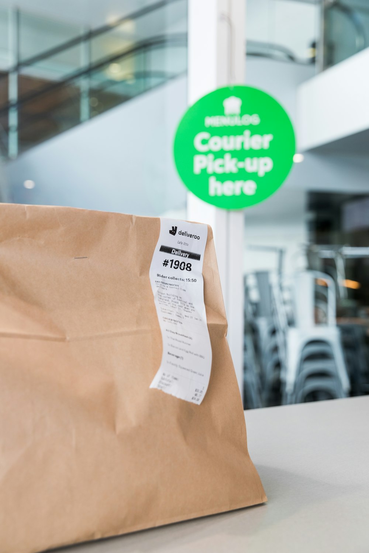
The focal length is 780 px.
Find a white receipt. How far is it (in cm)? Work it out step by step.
Pixel: (181, 309)
Opposite edges: (178, 221), (186, 400)
Size in pixels = √((186 - 178)² + (400 - 221)²) = 179 px
True size ≈ 21.9 cm
Depth = focal length × true size / size in pixels = 780 × 21.9 / 179 = 95.4 cm
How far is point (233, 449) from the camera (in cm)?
94.9
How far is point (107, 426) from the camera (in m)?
0.926
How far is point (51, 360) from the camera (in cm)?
92.8
